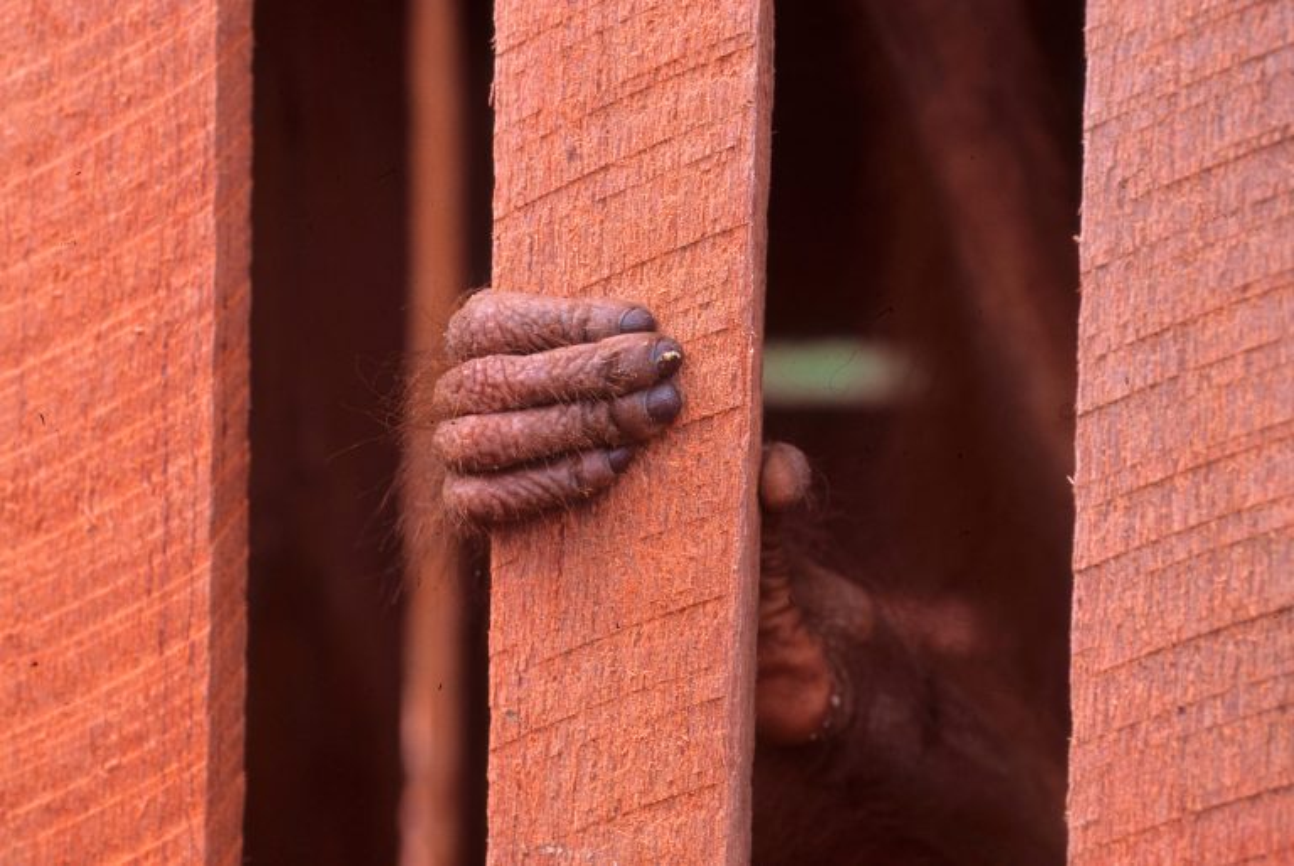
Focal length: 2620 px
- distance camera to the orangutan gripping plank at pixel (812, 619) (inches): 39.4
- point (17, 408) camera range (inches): 28.2
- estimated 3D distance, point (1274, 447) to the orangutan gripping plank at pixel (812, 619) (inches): 15.8
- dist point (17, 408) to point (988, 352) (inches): 18.7
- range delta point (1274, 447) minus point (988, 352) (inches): -18.1
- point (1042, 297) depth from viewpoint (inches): 42.0
